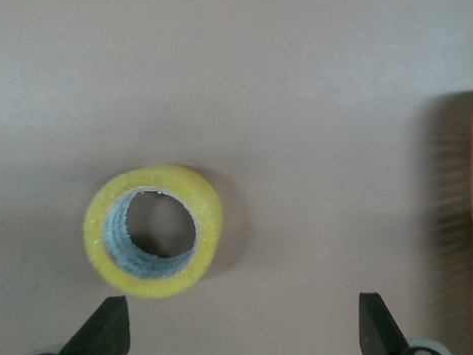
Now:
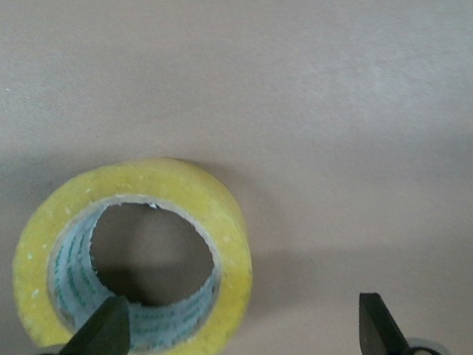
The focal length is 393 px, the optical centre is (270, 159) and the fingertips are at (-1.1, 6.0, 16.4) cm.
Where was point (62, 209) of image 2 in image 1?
[109, 195]
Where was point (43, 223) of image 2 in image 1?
[99, 202]
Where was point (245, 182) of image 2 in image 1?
[219, 179]
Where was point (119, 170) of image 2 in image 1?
[140, 172]
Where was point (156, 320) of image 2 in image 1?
[165, 263]
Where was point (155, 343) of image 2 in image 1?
[163, 273]
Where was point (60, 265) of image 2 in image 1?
[108, 227]
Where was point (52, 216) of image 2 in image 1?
[103, 199]
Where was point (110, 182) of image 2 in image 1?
[135, 179]
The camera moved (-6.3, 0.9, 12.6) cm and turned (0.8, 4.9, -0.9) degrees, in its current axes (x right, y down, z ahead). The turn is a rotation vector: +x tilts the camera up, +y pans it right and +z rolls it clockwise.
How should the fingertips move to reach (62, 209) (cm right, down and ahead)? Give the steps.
Match in image 1: (109, 195)
Lens distortion: small, but there's too little parallax to triangulate reliably
Depth by eye ≈ 17.7 cm
Right of the camera = (x − centre x) × depth / focal length = (62 − 270) × 17.7 / 393 = -9.4 cm
Down from the camera = (y − centre y) × depth / focal length = (209 − 159) × 17.7 / 393 = 2.3 cm
Offset = (right, down, depth) − fingertips = (-9.4, 2.3, 17.7) − (-1.1, 6.0, 16.4) = (-8.3, -3.7, 1.3) cm
Between the fingers? no
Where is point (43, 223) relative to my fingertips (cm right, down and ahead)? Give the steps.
Match in image 1: (99, 202)
Lens distortion: small, but there's too little parallax to triangulate reliably
Depth by eye ≈ 17.6 cm
Right of the camera = (x − centre x) × depth / focal length = (43 − 270) × 17.6 / 393 = -10.2 cm
Down from the camera = (y − centre y) × depth / focal length = (223 − 159) × 17.6 / 393 = 2.9 cm
Offset = (right, down, depth) − fingertips = (-10.2, 2.9, 17.6) − (-1.1, 6.0, 16.4) = (-9.1, -3.1, 1.2) cm
Between the fingers? no
